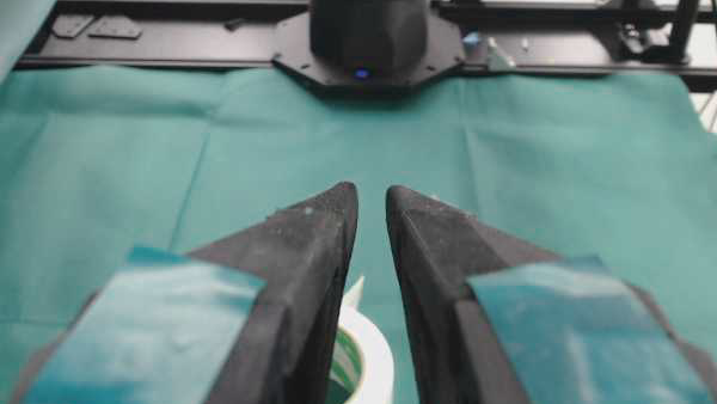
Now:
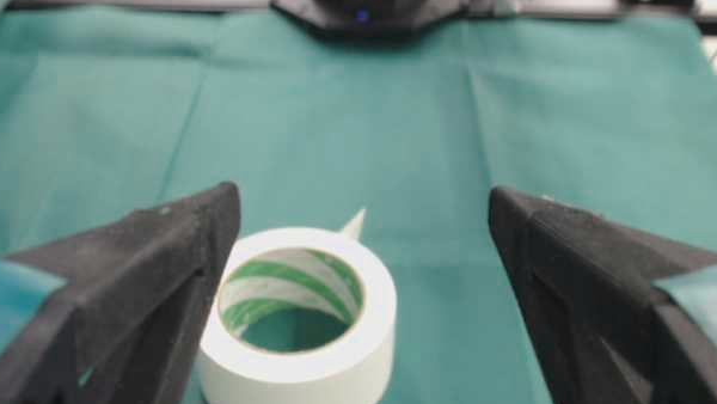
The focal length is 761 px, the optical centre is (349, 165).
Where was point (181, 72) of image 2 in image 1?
[186, 131]
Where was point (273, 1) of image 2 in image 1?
[274, 58]
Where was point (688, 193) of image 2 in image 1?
[677, 254]
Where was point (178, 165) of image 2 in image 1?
[184, 228]
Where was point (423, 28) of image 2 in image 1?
[421, 85]
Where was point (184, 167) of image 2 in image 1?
[190, 230]
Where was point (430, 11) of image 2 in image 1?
[427, 68]
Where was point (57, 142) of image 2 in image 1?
[67, 205]
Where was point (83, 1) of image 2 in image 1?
[90, 59]
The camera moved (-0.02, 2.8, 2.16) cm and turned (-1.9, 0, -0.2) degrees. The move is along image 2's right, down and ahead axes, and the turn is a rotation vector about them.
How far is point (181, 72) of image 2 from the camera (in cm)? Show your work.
Match in image 1: (186, 131)
Lens distortion: small
Corrected for the turn = (186, 131) rotated by (1.9, 0, 0.2) degrees = (186, 105)
Parallax in y = 105 − 72 = 33 px
Pixels from centre = 105 − 165 = -60 px
Depth = (focal length × move down − pixels from centre × move ahead) ÷ parallax = (761 × 2.8 − (-60) × 2.16) ÷ 33 = (2130.8 − (-129.6)) ÷ 33 = 2260.4 ÷ 33 = 68.5 cm
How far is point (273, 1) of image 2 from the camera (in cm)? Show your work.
Match in image 1: (274, 58)
Lens distortion: small
Corrected for the turn = (274, 58) rotated by (1.9, 0, 0.2) degrees = (274, 32)
Parallax in y = 32 − 1 = 31 px
Pixels from centre = 32 − 165 = -133 px
Depth = (focal length × move down − pixels from centre × move ahead) ÷ parallax = (761 × 2.8 − (-133) × 2.16) ÷ 31 = (2130.8 − (-287.28)) ÷ 31 = 2418.08 ÷ 31 = 78.0 cm
